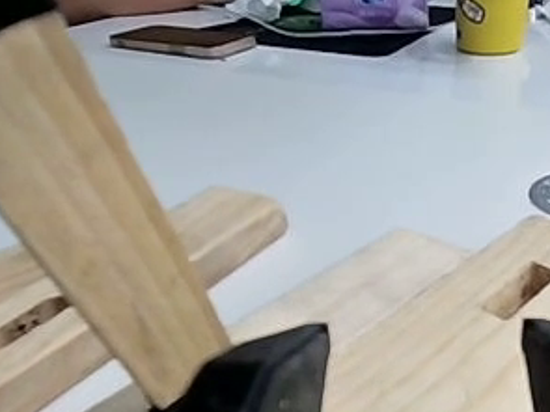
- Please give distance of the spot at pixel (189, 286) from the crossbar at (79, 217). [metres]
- 0.03 m.
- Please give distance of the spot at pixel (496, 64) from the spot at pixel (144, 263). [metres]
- 0.49 m.
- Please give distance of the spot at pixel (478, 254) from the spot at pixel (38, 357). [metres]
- 0.15 m.
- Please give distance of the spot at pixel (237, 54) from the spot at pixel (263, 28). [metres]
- 0.10 m.
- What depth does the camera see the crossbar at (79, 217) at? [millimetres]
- 123 mm.
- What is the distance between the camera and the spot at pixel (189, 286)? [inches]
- 6 in.
